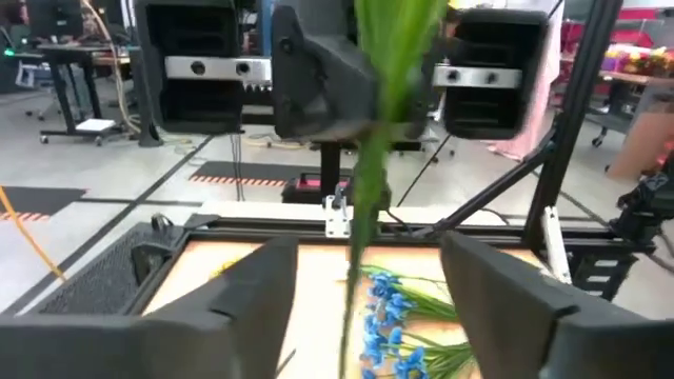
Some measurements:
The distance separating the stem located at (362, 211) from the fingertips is 0.022 m.
